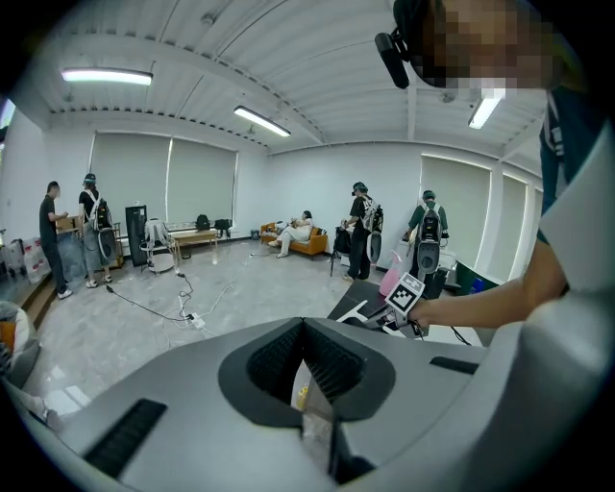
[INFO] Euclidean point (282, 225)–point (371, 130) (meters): 3.22
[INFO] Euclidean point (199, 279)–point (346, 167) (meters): 3.72
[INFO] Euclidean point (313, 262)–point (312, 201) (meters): 1.67
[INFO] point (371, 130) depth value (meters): 2.46
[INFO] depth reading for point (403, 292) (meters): 0.31
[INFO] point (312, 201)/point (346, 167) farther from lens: point (312, 201)
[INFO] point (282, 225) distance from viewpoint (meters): 4.03
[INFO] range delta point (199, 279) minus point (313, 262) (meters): -1.31
